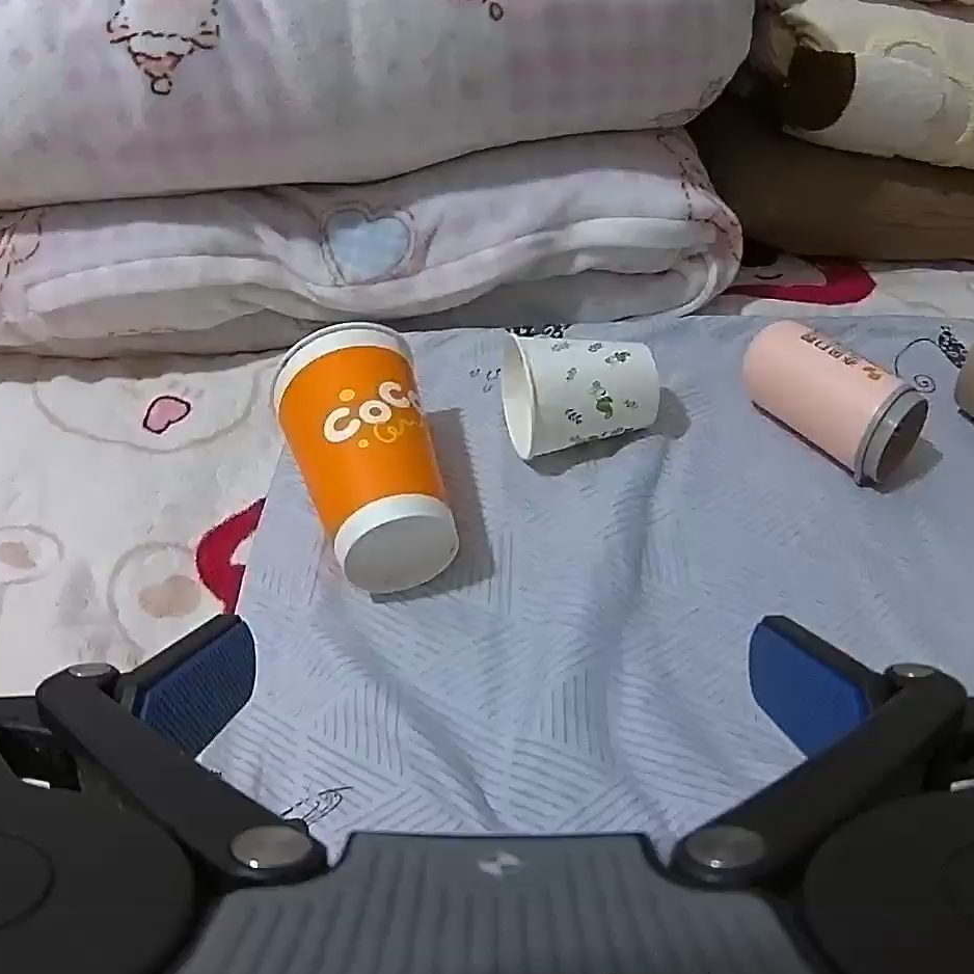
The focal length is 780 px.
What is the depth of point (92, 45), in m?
0.406
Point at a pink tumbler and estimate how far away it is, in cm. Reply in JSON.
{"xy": [849, 407], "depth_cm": 41.0}
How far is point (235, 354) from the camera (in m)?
0.568
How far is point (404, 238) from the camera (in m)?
0.528
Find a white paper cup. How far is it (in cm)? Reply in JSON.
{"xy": [567, 394], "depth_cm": 42.7}
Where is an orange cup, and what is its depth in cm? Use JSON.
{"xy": [342, 398], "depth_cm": 40.0}
